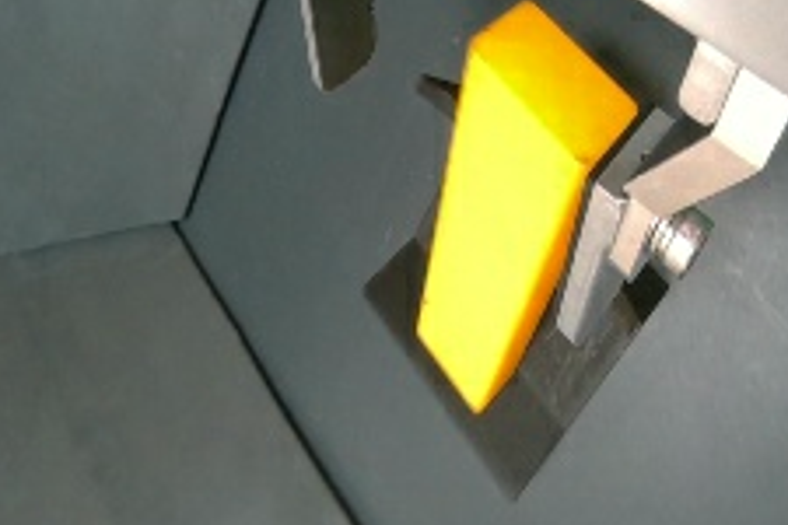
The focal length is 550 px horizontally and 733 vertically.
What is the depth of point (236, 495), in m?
0.378
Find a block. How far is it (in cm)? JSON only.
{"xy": [534, 117], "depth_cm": 16.8}
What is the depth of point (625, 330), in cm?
20.6
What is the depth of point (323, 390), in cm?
38.6
